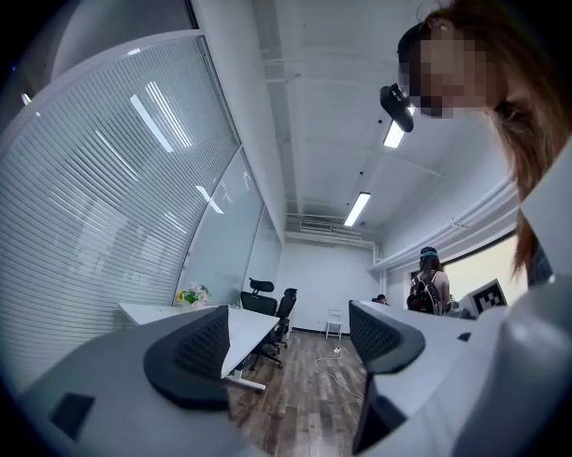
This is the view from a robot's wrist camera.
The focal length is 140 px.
Input: i need the depth for pixel (341, 122)
Output: 1.79 m.
Input: Please tell me the depth of pixel (269, 115) as seen from the camera.
Output: 1.88 m.
Input: Pixel (338, 269) or pixel (292, 298), which one's closer?
Output: Pixel (292, 298).
Input: What's the extra depth of pixel (308, 249) beyond pixel (386, 262)?
Output: 1.38 m.
Input: What's the range from the camera to pixel (280, 247)?
Output: 4.11 m.
